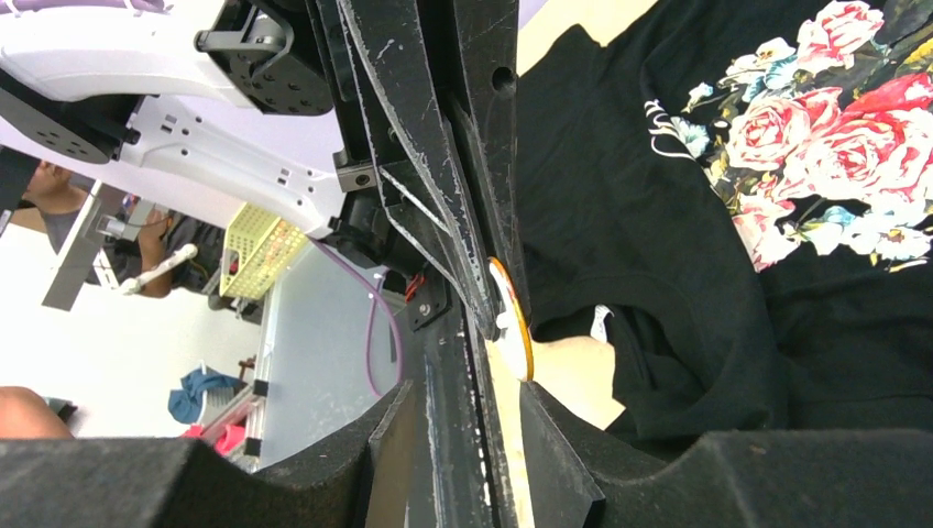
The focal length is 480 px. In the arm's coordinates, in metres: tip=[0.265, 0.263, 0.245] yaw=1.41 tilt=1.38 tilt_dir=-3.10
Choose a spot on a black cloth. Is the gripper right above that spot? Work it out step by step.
Black cloth: pixel (821, 338)
Spot straight below the gripper: (744, 471)
Error right in the picture ≈ 0.065 m
Error up in the picture ≈ 0.062 m
Picture right, in the arm's axes = (cos(yaw), sin(yaw)) = (cos(1.41), sin(1.41)) = (0.160, 0.987)
Picture up, in the arm's axes = (-sin(yaw), cos(yaw)) = (-0.987, 0.160)
Move = error right × picture right + error up × picture up = 0.065 × (0.160, 0.987) + 0.062 × (-0.987, 0.160) = (-0.051, 0.074) m
Goal = tip + move = (0.265, 0.263) + (-0.051, 0.074) = (0.214, 0.337) m
Length of the move = √((-0.051)² + 0.074²) = 0.090 m
Lined up (within 0.02 m)? 0.090 ≥ 0.02, so no
